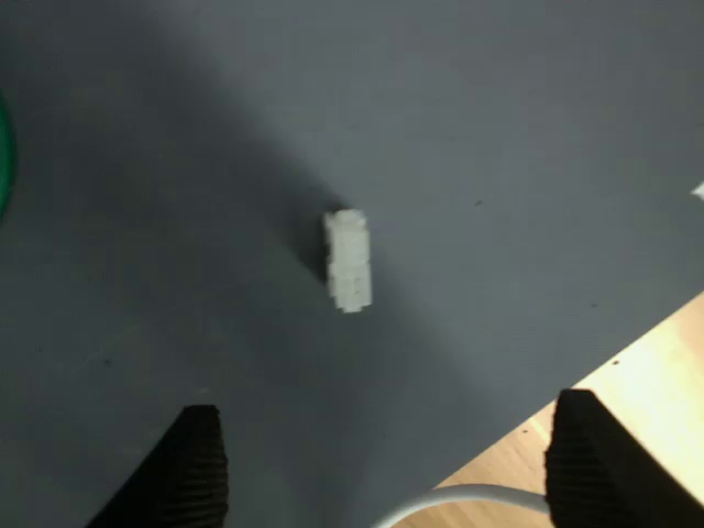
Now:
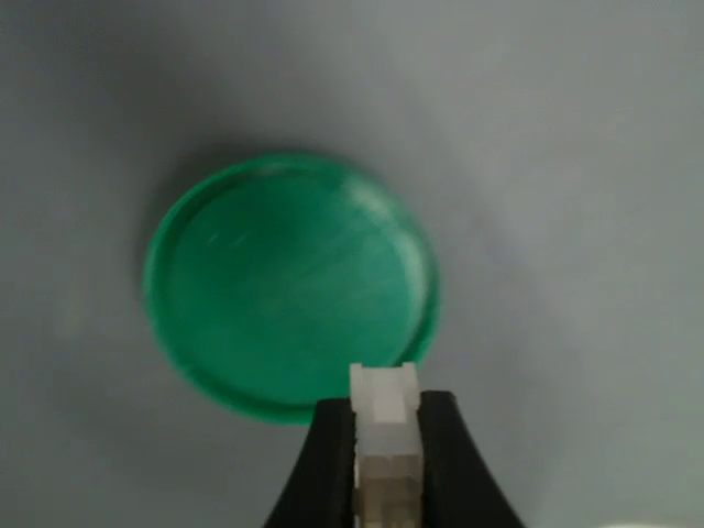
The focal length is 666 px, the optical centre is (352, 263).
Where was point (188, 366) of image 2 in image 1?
out of view
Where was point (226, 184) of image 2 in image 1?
out of view
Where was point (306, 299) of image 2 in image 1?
out of view
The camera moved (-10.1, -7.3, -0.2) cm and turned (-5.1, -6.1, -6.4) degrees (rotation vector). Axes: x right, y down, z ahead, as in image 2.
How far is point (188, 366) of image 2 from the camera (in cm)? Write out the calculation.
In image 1: out of view, so can't triangulate
Estimated depth ≈ 21.2 cm
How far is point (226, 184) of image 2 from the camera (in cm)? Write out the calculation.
In image 1: out of view, so can't triangulate
Estimated depth ≈ 19.1 cm
